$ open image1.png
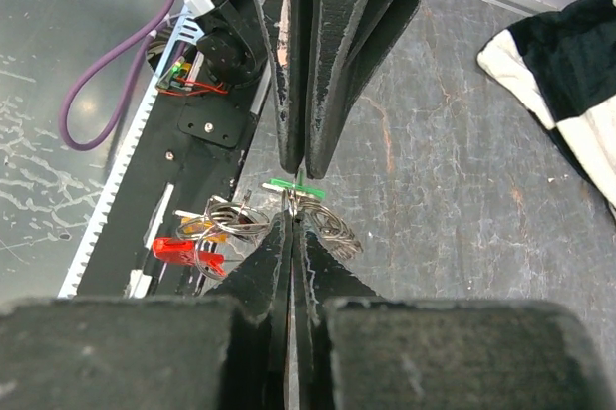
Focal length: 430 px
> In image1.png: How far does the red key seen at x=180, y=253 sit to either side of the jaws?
left by 49 millimeters
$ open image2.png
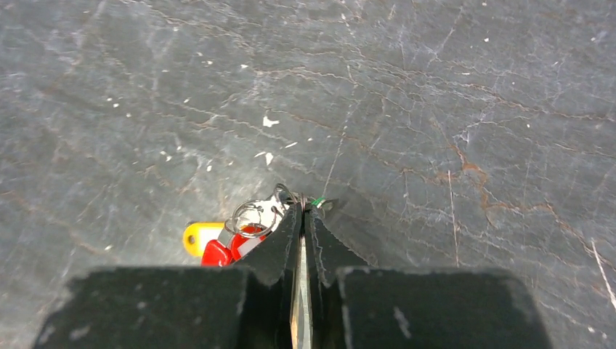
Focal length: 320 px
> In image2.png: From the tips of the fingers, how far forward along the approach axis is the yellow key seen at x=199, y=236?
18 millimeters
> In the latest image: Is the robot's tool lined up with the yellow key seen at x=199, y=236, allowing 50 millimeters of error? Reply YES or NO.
NO
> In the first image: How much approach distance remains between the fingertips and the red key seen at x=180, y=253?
9 millimeters
